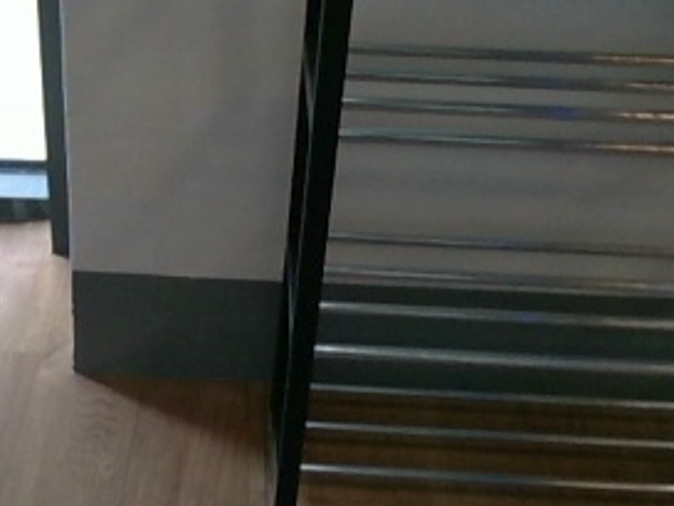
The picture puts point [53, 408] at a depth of ninety-five centimetres.
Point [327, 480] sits eighty-seven centimetres from the camera.
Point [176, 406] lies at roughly ninety-seven centimetres from the camera.
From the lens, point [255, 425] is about ninety-five centimetres away.
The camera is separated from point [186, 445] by ninety-one centimetres.
